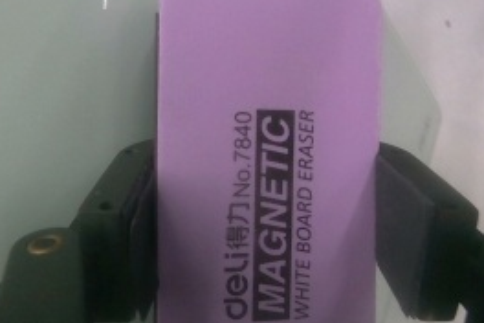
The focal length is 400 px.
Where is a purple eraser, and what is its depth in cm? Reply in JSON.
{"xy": [272, 28], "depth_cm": 8.2}
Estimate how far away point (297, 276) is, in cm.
7.9
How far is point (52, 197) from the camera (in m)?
0.10
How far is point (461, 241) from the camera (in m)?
0.07
